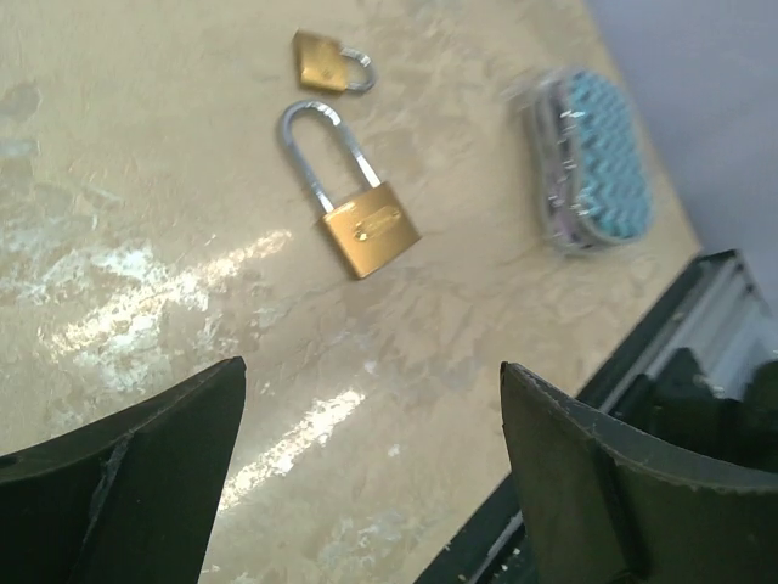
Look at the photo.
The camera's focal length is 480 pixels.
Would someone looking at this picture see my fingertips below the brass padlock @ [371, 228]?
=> yes
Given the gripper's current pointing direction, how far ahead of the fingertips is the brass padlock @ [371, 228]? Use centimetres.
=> 15.2 centimetres
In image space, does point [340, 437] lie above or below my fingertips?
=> below
